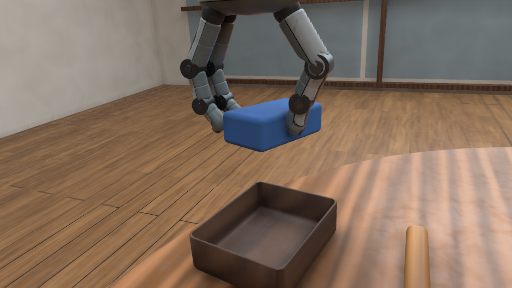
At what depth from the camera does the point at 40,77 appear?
3.814 meters

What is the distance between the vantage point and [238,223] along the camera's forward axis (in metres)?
0.474

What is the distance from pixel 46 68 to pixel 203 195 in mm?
2825

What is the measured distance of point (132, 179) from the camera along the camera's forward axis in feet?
7.998

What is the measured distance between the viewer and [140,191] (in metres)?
2.264

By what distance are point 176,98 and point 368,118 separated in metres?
2.506

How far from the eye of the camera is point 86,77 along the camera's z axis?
4358 millimetres

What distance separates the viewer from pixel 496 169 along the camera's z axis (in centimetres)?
59.7

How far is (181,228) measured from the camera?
1849mm

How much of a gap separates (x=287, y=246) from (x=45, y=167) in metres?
2.824

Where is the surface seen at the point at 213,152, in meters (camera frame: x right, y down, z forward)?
(-0.337, 0.067, 2.824)

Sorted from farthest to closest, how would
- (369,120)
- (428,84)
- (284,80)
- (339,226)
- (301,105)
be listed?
(284,80)
(428,84)
(369,120)
(339,226)
(301,105)

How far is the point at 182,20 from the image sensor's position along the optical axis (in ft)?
17.021

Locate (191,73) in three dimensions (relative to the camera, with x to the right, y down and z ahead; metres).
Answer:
(-0.056, -0.062, 0.311)

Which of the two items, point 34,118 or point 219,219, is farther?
point 34,118

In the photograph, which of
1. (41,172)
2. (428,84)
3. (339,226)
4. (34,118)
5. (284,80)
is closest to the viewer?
(339,226)

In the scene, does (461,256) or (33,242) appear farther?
(33,242)

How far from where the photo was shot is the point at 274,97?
14.608ft

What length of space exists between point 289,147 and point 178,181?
936mm

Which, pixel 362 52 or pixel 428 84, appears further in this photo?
pixel 362 52

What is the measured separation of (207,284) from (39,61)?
420.9 cm

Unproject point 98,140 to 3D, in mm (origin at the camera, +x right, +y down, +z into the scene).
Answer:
(-1439, -32, 3258)

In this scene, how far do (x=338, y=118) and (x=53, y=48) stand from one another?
10.396 ft
